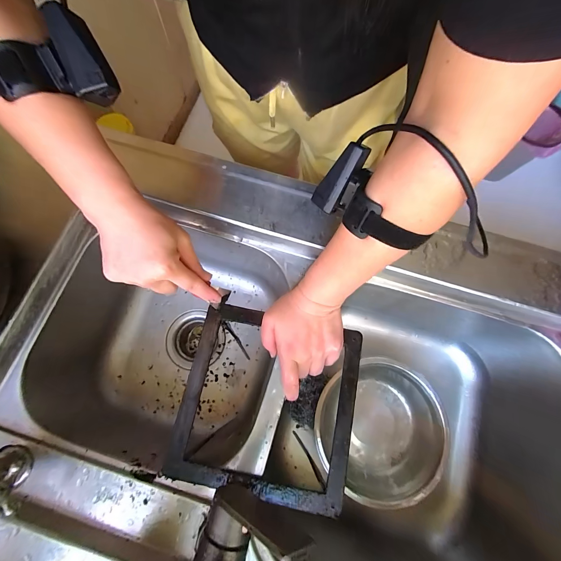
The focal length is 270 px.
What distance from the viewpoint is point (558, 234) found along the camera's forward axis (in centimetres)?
122.4

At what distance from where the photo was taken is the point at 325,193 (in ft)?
0.915

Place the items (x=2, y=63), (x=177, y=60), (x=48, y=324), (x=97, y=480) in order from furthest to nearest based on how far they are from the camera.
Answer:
1. (x=177, y=60)
2. (x=48, y=324)
3. (x=97, y=480)
4. (x=2, y=63)

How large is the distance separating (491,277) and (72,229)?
1.863 ft

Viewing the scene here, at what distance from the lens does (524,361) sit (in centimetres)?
41.7

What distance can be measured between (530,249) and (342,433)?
1.166ft

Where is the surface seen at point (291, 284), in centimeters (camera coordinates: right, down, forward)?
(1.5, 0.5, 38.0)

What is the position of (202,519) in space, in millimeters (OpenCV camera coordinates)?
(-84, 259, 292)

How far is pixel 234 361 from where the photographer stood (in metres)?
0.496

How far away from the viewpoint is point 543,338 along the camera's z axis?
362mm

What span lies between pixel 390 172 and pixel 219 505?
31.2 cm

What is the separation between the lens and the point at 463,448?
0.452m

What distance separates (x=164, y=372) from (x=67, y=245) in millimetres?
259

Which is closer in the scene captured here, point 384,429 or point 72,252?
point 72,252

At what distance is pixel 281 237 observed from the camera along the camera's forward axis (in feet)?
1.217

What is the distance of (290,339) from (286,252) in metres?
0.121

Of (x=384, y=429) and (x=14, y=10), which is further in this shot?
(x=384, y=429)

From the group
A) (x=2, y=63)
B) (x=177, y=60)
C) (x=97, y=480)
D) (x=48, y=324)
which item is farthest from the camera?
(x=177, y=60)

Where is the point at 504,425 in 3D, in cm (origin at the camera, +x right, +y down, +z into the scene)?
(36.1, 23.3, 43.4)

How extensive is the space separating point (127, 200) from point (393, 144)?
0.827 feet

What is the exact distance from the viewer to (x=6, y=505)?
247mm

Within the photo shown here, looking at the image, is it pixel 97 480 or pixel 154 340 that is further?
pixel 154 340

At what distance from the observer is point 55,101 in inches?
9.13
